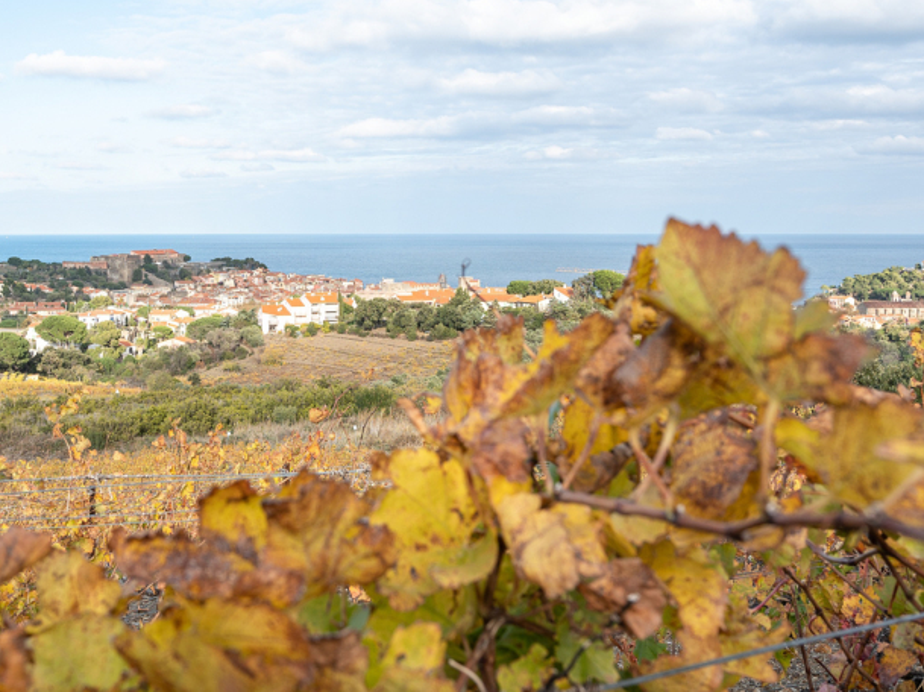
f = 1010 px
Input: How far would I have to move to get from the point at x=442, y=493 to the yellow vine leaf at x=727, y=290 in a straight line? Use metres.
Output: 0.230 metres
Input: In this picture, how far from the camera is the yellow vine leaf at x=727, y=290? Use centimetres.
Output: 62.6 centimetres
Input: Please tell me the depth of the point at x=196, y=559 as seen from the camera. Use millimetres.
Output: 682 millimetres
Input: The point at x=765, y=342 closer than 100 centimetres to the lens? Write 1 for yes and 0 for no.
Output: 1
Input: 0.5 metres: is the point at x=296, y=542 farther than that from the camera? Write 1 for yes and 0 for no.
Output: 1
